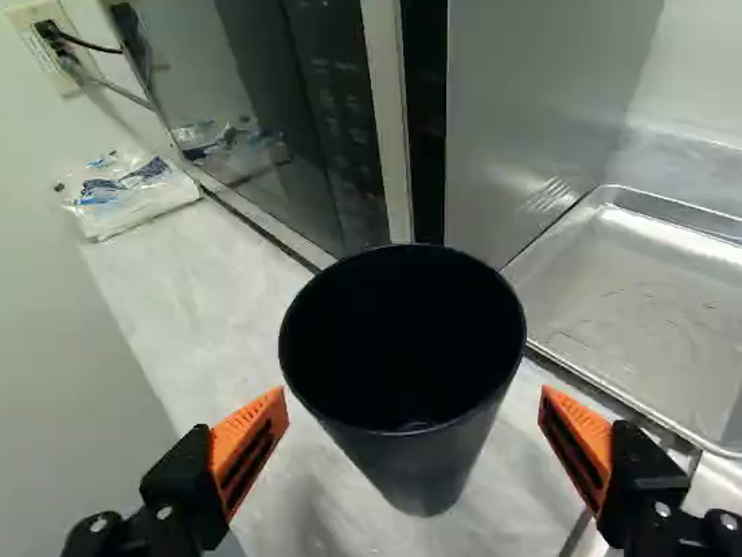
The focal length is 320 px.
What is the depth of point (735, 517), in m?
0.099
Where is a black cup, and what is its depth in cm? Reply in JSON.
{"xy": [402, 339], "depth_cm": 18.2}
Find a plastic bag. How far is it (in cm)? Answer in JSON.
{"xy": [127, 187], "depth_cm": 48.6}
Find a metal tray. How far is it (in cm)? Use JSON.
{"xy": [662, 299], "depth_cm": 32.4}
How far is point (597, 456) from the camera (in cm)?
11.9
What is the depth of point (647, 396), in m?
0.256
